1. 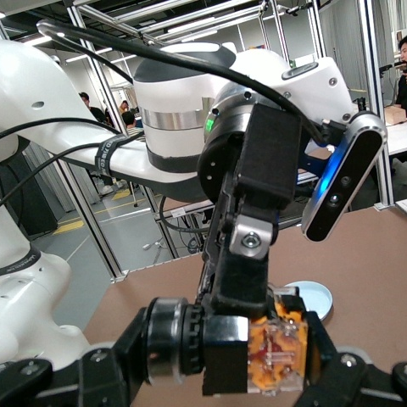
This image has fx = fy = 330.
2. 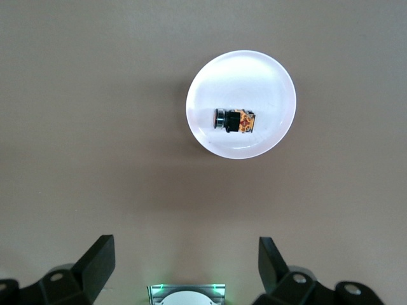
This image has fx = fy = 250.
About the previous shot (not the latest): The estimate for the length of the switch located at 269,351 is 4 centimetres.
